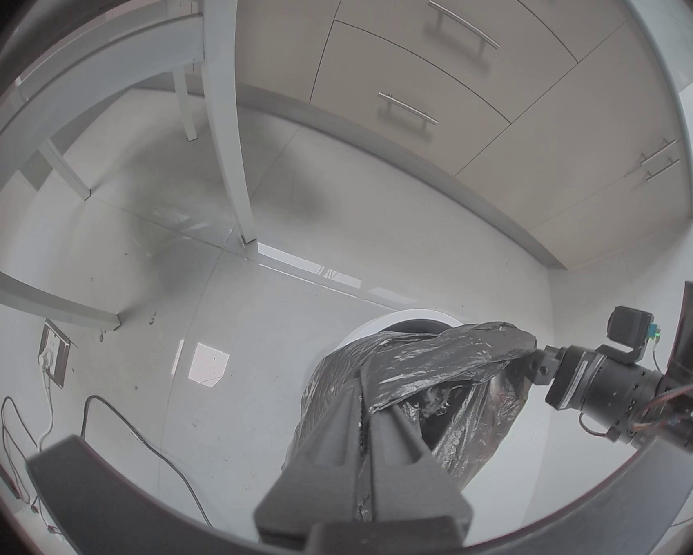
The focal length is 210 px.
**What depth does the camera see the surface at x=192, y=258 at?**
Somewhere near 376 millimeters.

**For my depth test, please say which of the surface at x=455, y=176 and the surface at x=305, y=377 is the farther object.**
the surface at x=455, y=176

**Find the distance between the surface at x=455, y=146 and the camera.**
Close to 451 millimeters.

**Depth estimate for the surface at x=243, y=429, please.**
Estimated at 314 millimeters.

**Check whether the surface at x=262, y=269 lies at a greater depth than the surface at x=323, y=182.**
No.

